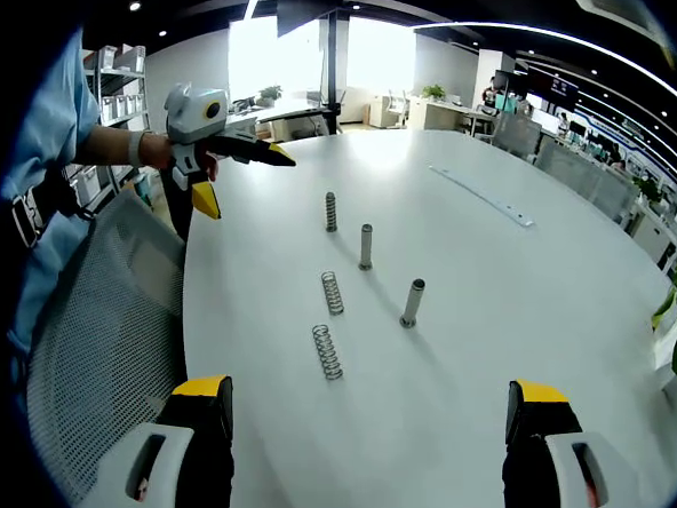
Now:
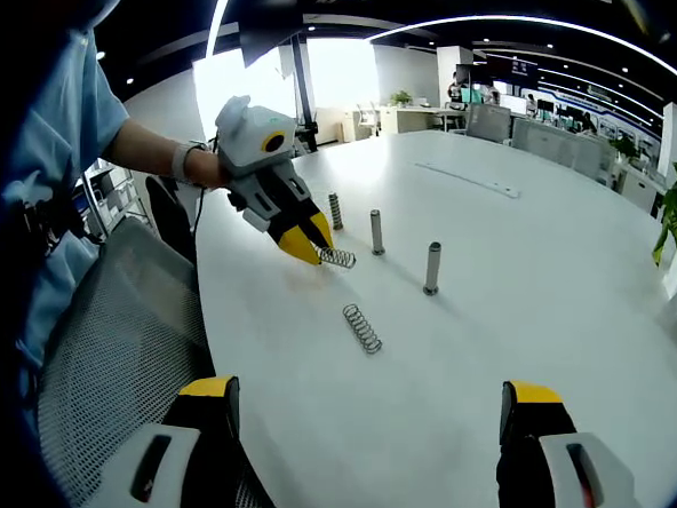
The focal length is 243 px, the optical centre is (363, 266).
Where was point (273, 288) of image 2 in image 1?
[253, 287]
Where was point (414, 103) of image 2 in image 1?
[446, 99]
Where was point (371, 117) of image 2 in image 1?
[400, 105]
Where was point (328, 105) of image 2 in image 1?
[360, 86]
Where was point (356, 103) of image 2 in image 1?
[388, 88]
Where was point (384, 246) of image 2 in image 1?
[372, 262]
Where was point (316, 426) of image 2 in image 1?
[266, 437]
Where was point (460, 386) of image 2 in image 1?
[409, 431]
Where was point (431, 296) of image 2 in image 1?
[407, 329]
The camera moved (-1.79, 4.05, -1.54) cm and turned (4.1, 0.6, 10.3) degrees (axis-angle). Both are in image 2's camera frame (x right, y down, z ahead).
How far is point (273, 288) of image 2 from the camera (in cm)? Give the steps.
Match in image 1: (253, 287)
Lens distortion: too large to triangulate
Depth ~ 27.9 cm
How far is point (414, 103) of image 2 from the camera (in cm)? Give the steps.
Match in image 1: (446, 99)
Lens distortion: too large to triangulate
Depth ~ 381.3 cm
